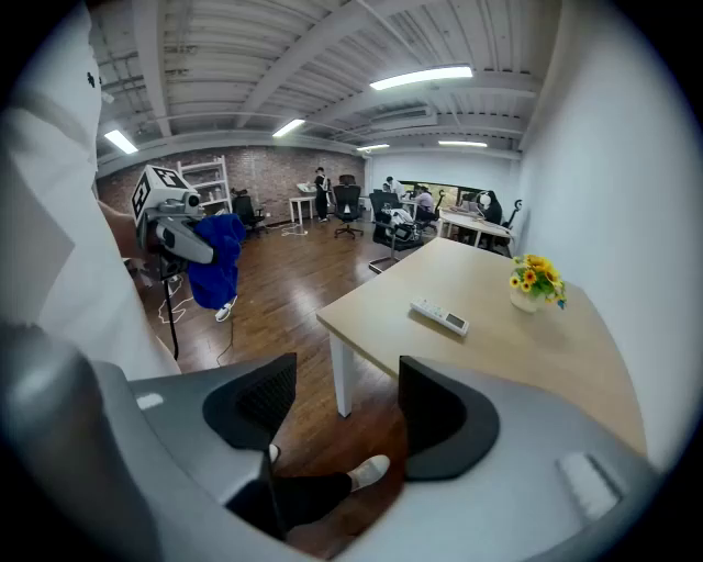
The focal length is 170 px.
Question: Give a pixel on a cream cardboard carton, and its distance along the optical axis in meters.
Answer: cream cardboard carton not found

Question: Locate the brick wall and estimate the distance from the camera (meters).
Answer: (265,164), 3.52 m

